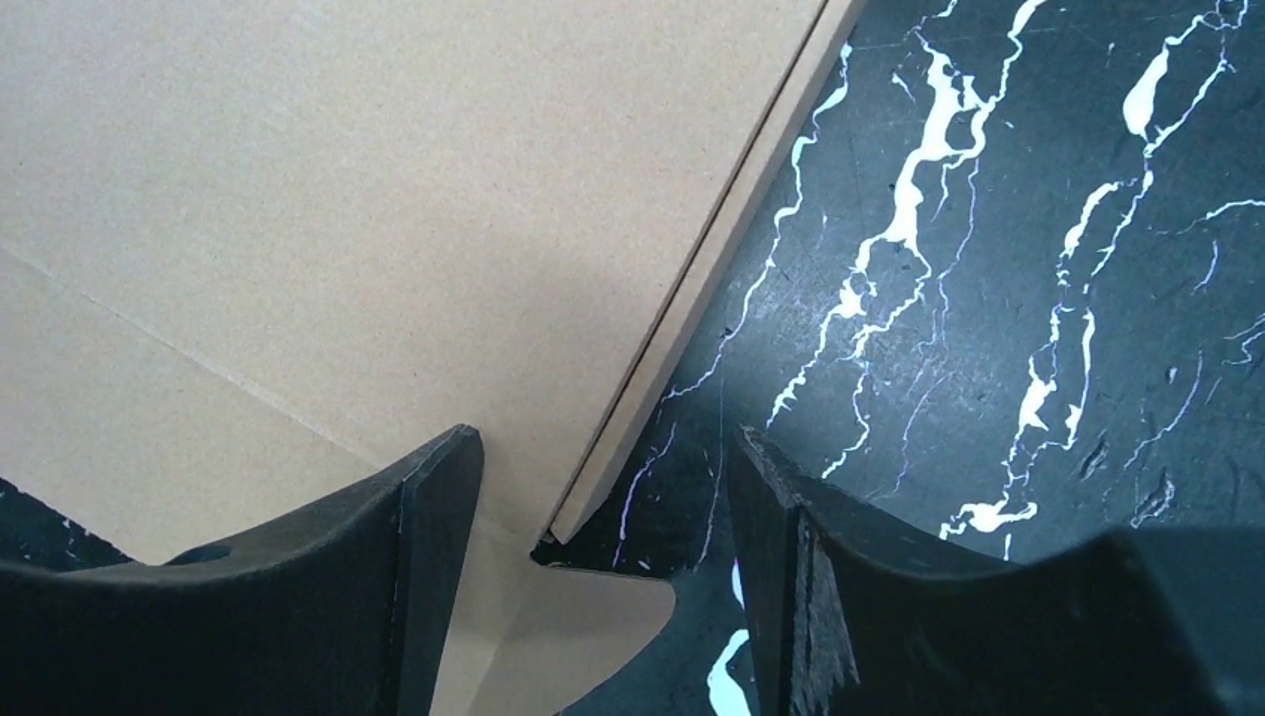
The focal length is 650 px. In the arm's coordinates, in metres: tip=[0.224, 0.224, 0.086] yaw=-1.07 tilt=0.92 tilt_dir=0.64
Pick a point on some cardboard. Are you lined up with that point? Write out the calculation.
Cardboard: pixel (361, 205)
Where the gripper would land if it went straight down: (611, 436)
Gap right in the image ≈ -0.065 m
Gap up in the image ≈ 0.061 m
Image right, in the arm's axes = (cos(yaw), sin(yaw)) = (cos(-1.07), sin(-1.07)) = (0.480, -0.877)
Image up, in the arm's axes = (-sin(yaw), cos(yaw)) = (0.877, 0.480)
Move = gap right * image right + gap up * image up = -0.065 * (0.480, -0.877) + 0.061 * (0.877, 0.480) = (0.022, 0.086) m
Goal = tip + move = (0.224, 0.224) + (0.022, 0.086) = (0.246, 0.310) m
Length of the move = sqrt(0.022^2 + 0.086^2) = 0.089 m
Lined up (within 0.02 m)? 0.089 >= 0.02, so no
